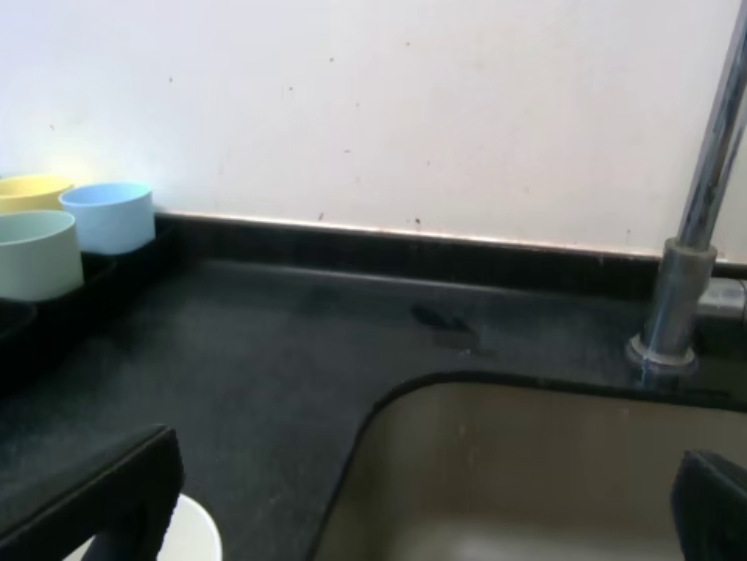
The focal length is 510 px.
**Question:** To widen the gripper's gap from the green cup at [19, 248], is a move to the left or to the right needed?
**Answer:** Right

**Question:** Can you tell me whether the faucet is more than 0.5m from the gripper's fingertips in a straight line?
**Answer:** No

